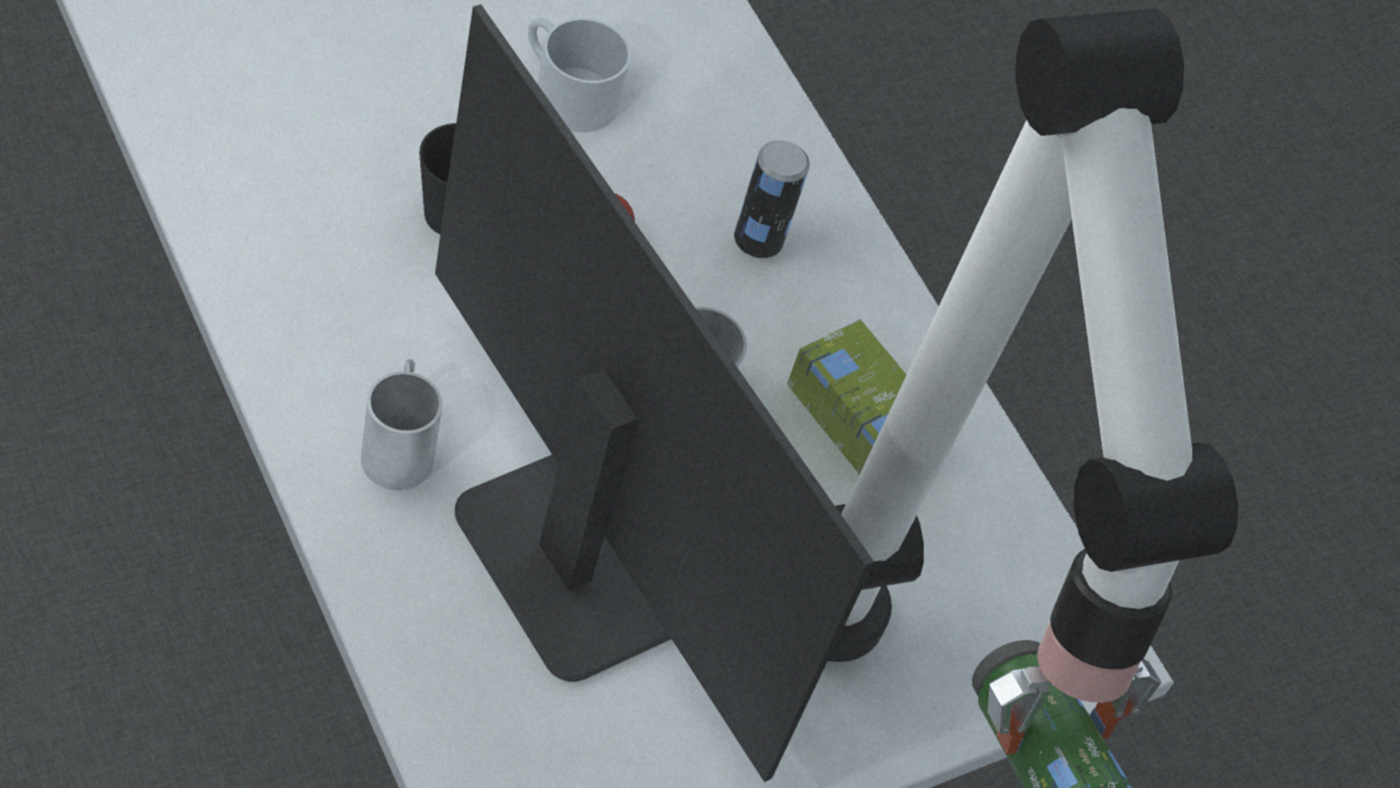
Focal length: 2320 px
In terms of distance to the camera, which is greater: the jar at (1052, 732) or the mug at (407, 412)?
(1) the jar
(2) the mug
2
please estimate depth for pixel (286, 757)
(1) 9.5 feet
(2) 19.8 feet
1
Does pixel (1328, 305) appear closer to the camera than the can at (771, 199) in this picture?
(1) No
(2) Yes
1
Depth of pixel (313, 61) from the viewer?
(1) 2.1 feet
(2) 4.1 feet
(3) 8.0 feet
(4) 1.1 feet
3
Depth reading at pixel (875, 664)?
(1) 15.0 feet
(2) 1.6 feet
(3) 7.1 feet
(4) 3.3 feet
3
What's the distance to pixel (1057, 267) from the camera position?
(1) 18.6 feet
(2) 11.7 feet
2
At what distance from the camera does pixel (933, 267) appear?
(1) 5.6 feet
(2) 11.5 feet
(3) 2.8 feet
2
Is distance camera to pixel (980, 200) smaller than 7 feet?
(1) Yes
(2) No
2
